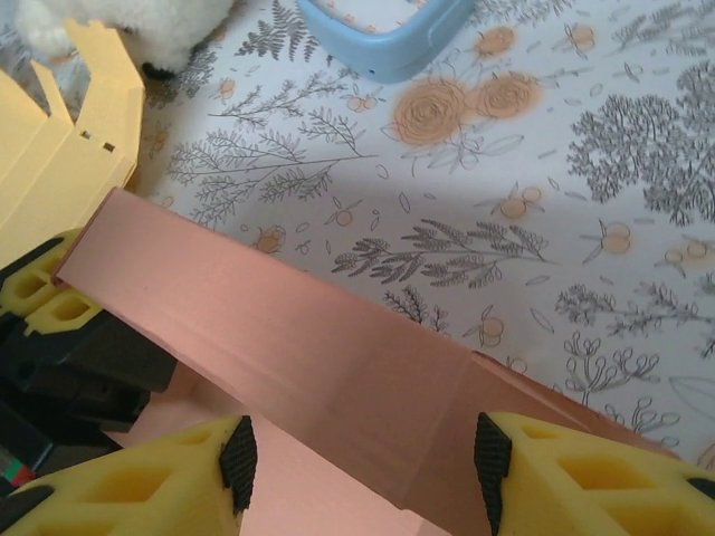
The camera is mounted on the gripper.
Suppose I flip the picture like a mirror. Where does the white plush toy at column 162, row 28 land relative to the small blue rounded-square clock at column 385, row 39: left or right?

right

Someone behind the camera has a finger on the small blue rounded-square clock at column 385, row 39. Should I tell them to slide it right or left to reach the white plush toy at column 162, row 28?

left

